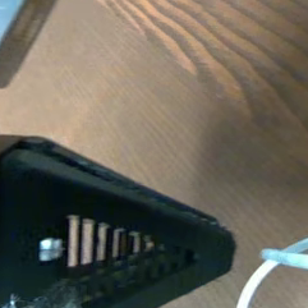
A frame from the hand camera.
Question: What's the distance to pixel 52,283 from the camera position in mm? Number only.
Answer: 121

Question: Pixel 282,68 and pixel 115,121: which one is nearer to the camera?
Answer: pixel 282,68

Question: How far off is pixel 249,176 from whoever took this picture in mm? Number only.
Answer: 218

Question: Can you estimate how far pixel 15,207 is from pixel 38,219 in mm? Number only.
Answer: 7

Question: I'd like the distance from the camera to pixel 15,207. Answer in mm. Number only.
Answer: 114

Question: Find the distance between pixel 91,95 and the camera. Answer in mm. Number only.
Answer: 362

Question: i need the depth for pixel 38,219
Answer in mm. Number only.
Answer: 117

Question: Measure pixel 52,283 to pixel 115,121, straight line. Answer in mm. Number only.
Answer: 213

